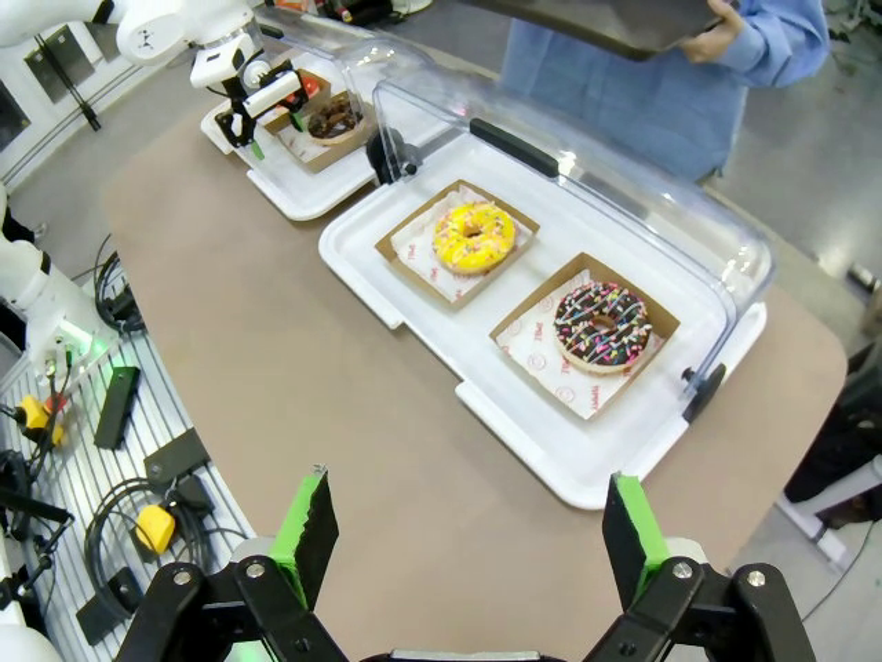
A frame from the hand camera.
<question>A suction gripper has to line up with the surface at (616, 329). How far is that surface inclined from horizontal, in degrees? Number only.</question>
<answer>5</answer>
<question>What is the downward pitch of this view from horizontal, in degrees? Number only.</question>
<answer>58</answer>
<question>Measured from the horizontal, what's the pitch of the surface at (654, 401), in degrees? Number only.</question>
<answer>2</answer>
